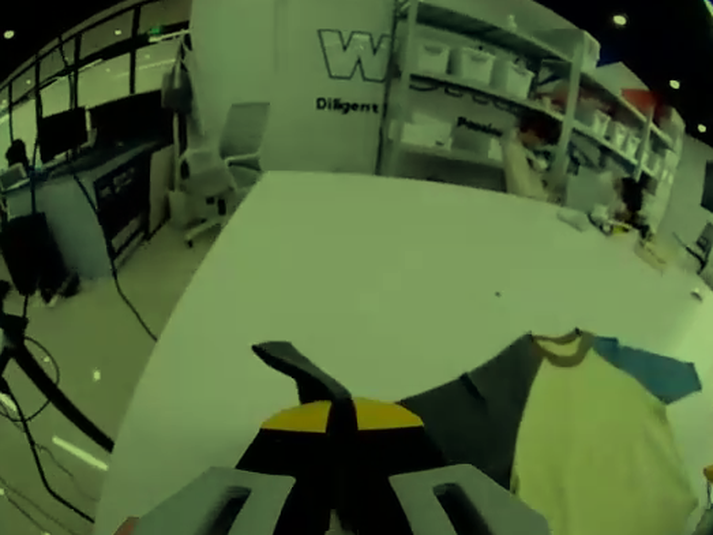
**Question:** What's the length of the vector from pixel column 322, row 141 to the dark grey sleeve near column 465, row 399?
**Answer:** about 2406mm

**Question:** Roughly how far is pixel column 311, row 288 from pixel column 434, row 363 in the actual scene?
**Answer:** about 195mm

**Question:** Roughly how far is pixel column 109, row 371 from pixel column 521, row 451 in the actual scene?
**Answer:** about 1508mm

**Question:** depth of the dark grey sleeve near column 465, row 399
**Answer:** about 268mm

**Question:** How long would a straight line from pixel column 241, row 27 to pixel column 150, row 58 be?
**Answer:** about 1446mm

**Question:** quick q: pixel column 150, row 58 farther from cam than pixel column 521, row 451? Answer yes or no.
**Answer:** yes

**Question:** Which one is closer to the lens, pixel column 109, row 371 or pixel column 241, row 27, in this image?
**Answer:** pixel column 109, row 371

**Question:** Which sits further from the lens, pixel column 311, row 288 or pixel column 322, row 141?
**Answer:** pixel column 322, row 141

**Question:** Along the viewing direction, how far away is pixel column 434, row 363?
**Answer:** about 313mm

